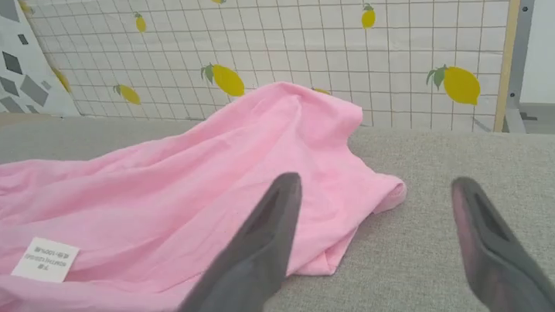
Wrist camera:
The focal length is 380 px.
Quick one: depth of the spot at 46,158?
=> ~0.458 metres.
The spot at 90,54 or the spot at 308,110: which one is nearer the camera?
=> The spot at 308,110.
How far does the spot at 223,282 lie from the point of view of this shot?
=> ~0.076 metres.
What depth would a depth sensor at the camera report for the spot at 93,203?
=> ~0.299 metres.
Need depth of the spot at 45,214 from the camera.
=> ~0.307 metres.
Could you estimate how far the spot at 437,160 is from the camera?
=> ~0.310 metres.
